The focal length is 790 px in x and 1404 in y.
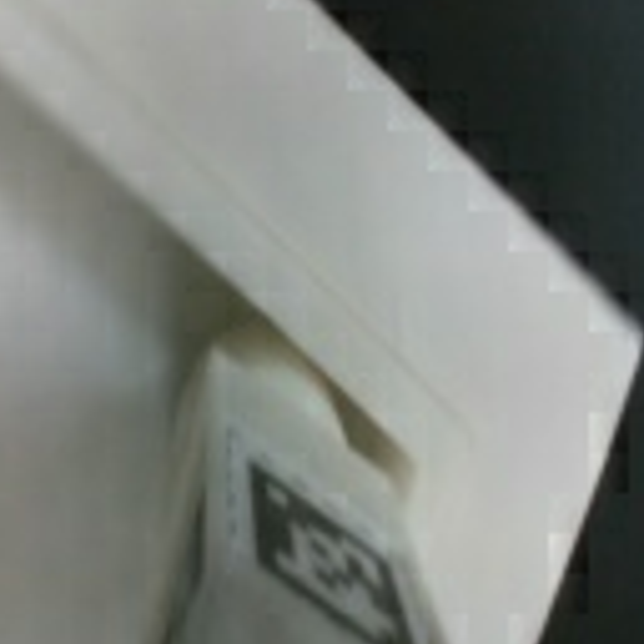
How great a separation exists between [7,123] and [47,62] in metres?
0.032

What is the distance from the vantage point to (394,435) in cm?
12.6

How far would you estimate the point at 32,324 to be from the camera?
0.145 m

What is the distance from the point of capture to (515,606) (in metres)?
0.132

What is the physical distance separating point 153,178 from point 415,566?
0.163ft

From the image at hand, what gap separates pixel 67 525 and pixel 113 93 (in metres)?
0.057

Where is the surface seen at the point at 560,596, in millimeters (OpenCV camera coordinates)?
(49, 32, 165)

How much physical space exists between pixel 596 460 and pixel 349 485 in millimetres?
43

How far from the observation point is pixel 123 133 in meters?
0.117

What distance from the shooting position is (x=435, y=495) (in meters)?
0.128

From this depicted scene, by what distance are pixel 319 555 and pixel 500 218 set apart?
0.164 ft

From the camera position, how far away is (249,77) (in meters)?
0.118

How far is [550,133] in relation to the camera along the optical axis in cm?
15.4

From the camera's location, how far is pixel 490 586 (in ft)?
0.430

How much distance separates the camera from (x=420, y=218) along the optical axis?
0.123 m

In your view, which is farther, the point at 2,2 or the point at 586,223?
the point at 586,223

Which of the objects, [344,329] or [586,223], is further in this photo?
[586,223]

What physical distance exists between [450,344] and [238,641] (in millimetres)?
67

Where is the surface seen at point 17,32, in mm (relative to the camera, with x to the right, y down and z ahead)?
(-43, -23, 113)

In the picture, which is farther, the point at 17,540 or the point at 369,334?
the point at 17,540

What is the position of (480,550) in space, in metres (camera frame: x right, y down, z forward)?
(0.026, 0.021, 0.130)
